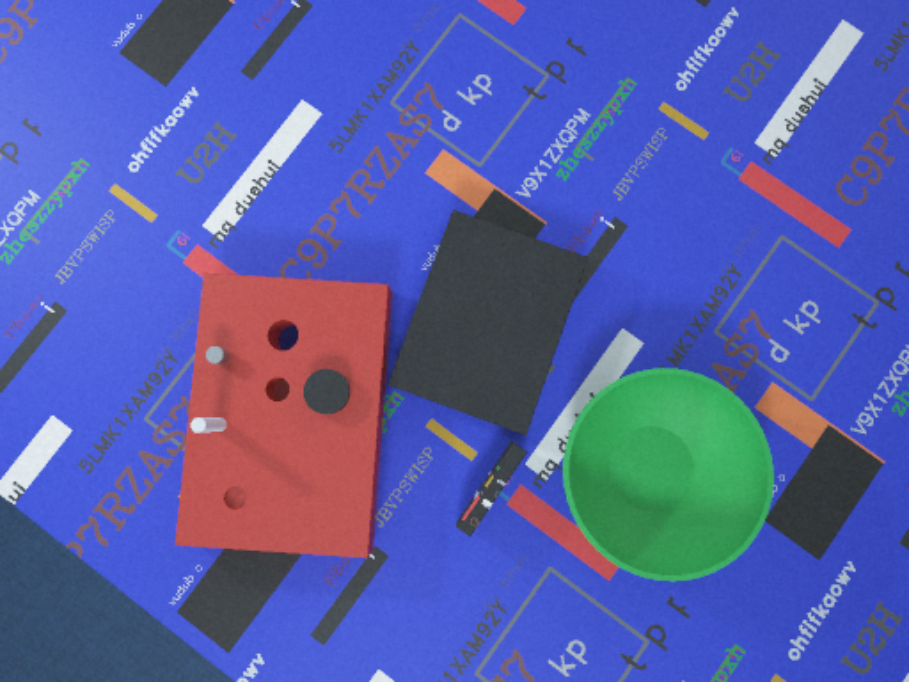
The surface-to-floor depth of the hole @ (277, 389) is 17 mm.
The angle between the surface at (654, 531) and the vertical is 59 degrees.
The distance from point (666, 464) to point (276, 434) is 262 mm.
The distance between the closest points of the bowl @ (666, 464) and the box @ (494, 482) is 24 mm.
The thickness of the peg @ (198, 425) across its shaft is 9 mm.
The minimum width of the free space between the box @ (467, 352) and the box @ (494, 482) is 7 mm.
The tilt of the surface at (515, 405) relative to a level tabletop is 0 degrees.
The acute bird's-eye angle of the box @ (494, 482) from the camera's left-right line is 55 degrees.
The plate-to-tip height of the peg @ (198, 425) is 38 mm.
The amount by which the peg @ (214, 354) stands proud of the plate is 12 mm.
